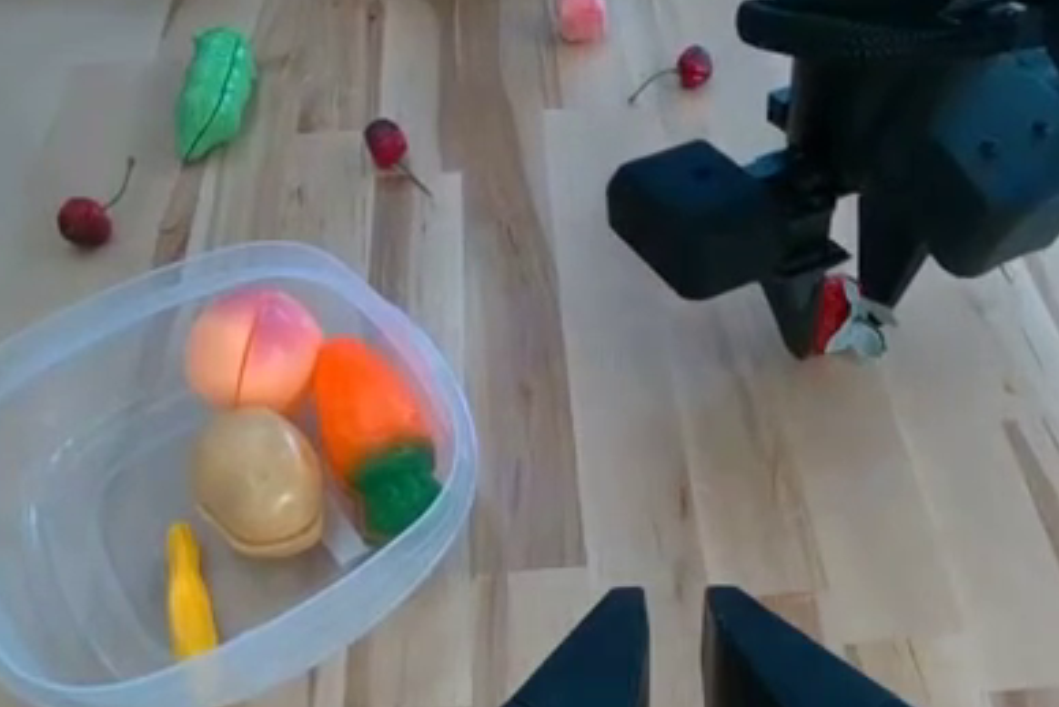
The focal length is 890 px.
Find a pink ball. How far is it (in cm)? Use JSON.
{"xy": [252, 337], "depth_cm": 32.3}
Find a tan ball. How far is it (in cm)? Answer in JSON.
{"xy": [260, 479], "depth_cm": 30.3}
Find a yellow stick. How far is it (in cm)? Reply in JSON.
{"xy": [189, 590], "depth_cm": 31.2}
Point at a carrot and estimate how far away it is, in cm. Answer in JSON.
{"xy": [367, 408], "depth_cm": 32.1}
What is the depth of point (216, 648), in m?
0.28
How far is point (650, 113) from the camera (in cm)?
48.1
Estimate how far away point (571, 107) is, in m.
0.48
